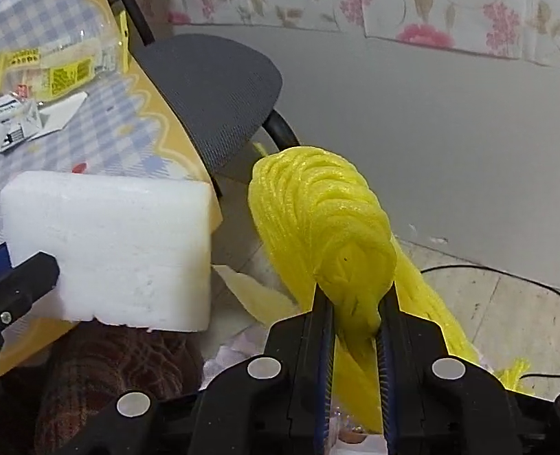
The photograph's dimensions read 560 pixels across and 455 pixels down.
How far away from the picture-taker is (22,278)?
0.159m

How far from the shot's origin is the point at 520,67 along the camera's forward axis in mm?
413

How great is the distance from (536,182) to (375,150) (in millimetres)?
263

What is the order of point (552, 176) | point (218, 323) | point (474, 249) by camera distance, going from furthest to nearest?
point (218, 323)
point (474, 249)
point (552, 176)

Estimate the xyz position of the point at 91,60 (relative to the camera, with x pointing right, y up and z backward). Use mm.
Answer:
(-264, 215, -504)

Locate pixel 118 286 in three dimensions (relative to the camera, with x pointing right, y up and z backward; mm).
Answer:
(-74, -28, -184)

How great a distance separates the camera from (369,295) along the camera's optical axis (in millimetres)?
100

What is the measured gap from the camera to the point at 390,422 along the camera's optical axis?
0.221 feet

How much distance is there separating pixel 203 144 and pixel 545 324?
24.10 inches

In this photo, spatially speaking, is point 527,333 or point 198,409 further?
point 527,333

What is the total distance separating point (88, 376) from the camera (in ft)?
1.180

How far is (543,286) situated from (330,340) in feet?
2.334

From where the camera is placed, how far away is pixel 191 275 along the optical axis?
0.187 metres

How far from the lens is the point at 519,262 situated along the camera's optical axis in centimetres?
63.4

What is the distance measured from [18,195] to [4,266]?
1.53 inches

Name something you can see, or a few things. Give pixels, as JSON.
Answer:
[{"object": "yellow net", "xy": [327, 222]}]

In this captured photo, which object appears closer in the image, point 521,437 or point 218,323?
point 521,437

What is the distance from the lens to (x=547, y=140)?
17.83 inches
